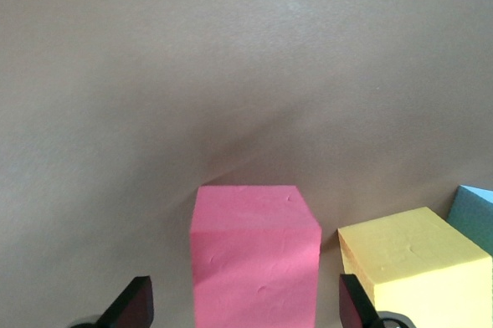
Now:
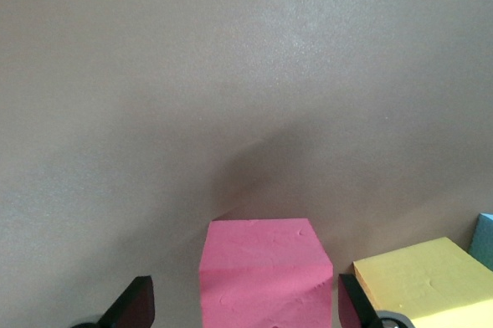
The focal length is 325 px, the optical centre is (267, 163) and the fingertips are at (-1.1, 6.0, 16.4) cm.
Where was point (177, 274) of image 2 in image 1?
[166, 237]
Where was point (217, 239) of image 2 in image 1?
[206, 204]
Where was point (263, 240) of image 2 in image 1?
[252, 205]
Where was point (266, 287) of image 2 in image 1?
[256, 249]
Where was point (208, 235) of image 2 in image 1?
[198, 200]
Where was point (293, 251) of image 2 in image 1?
[282, 216]
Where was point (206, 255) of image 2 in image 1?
[196, 219]
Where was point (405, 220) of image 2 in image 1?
[389, 189]
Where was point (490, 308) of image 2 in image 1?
[464, 270]
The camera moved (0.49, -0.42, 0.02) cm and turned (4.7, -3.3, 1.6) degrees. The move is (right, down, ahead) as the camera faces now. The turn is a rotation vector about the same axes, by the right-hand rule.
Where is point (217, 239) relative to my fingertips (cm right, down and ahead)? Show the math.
Same point in image 1: (206, 204)
Lens distortion: small
With the camera's turn undone = (206, 204) rotated by (-4.7, 3.3, -1.6) degrees = (226, 232)
Shift in x = 226 - 217 = 9 px, too small to triangulate
Estimated depth ≈ 16.7 cm
Right of the camera = (x - centre x) * depth / focal length = (217 - 267) * 16.7 / 325 = -2.6 cm
Down from the camera = (y - centre y) * depth / focal length = (239 - 163) * 16.7 / 325 = 3.9 cm
Offset = (right, down, depth) - fingertips = (-2.6, 3.9, 16.7) - (-1.1, 6.0, 16.4) = (-1.5, -2.1, 0.3) cm
If I closed now, would that point be between the fingertips? no
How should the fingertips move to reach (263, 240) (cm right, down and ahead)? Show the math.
Same point in image 1: (252, 205)
Lens distortion: small
With the camera's turn undone = (252, 205) rotated by (-4.7, 3.3, -1.6) degrees = (272, 233)
Shift in x = 272 - 263 = 9 px, too small to triangulate
Estimated depth ≈ 16.4 cm
Right of the camera = (x - centre x) * depth / focal length = (263 - 267) * 16.4 / 325 = -0.2 cm
Down from the camera = (y - centre y) * depth / focal length = (240 - 163) * 16.4 / 325 = 3.9 cm
Offset = (right, down, depth) - fingertips = (-0.2, 3.9, 16.4) - (-1.1, 6.0, 16.4) = (0.9, -2.1, 0.0) cm
If I closed now, would that point be between the fingertips? no
